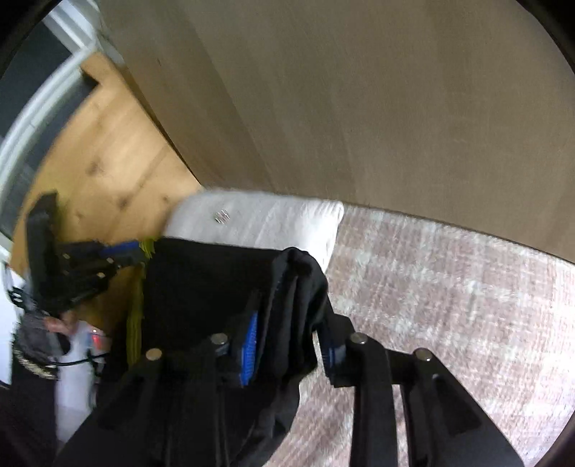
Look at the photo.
> Point column 351, row 263 closer than 50 cm to the lens?
yes
> What is the direct line distance between point column 382, row 91 and point column 171, row 371? Reply in plain English.
They're about 19.6 cm apart.
> Distance of point column 372, row 314 relative to point column 351, row 263? Reply in plain English.
It's about 5.2 cm.
> What's the extra depth of point column 329, row 159 beyond point column 382, row 91? Reply in plain English.
7.8 cm more distance.
> Estimate, in the real 3D scene, the distance from point column 335, row 162 to point column 329, row 159. Reply in plain English.
Roughly 0.6 cm in a straight line.
> depth from camera for point column 335, row 162
Reply in plain English.
Close to 19.7 cm.
> Camera distance of point column 171, row 371? Reply in plain English.
The depth is 6.3 cm.
> Camera distance of point column 116, row 127? Reply in plain English.
Estimated at 22.5 cm.
